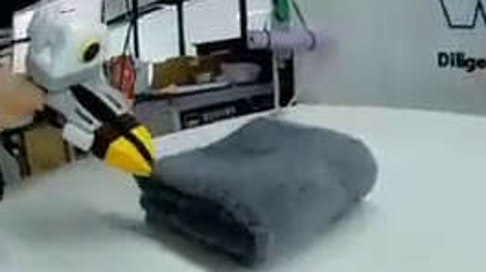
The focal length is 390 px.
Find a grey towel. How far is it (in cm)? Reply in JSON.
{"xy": [254, 193], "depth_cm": 32.5}
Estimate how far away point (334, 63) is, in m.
2.76
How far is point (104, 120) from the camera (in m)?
0.36
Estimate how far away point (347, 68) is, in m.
2.73
